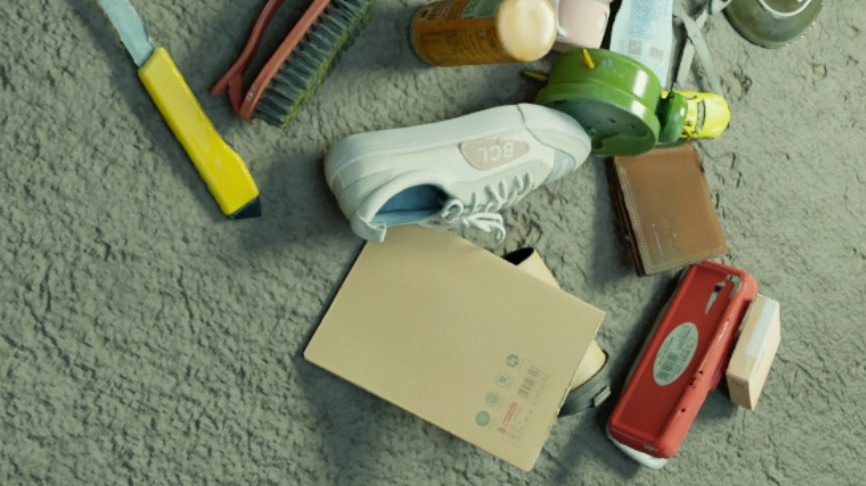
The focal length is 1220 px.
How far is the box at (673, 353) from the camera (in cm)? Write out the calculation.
Edges: (737, 267), (629, 457)
Physical span ≈ 21.4 cm
Span in the image = √((737 - 629)² + (457 - 267)²) = 219 px
Depth = focal length × physical span / span in the image = 1220 × 21.4 / 219 = 119.2 cm
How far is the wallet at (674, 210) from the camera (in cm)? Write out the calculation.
Edges: (646, 153), (681, 267)
Physical span ≈ 11.6 cm
Span in the image = √((681 - 646)² + (267 - 153)²) = 119 px
Depth = focal length × physical span / span in the image = 1220 × 11.6 / 119 = 118.9 cm
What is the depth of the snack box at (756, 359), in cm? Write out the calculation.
Edges: (772, 298), (735, 404)
Physical span ≈ 11.3 cm
Span in the image = √((772 - 735)² + (404 - 298)²) = 112 px
Depth = focal length × physical span / span in the image = 1220 × 11.3 / 112 = 123.1 cm
